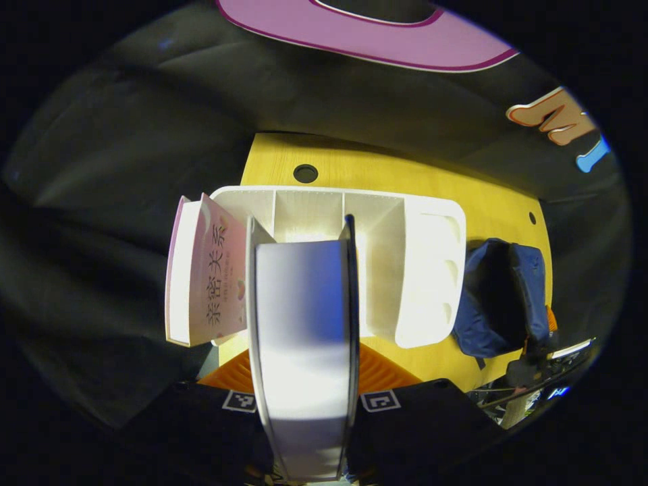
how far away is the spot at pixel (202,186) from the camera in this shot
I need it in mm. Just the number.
437
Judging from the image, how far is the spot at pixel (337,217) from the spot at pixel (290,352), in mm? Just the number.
277
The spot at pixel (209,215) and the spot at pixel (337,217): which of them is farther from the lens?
spot at pixel (337,217)
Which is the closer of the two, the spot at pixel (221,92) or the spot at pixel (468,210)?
spot at pixel (221,92)
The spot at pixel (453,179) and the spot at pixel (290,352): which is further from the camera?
spot at pixel (453,179)
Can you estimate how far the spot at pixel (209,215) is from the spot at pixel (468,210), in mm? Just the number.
591
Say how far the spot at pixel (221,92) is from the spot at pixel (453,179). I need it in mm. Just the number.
586
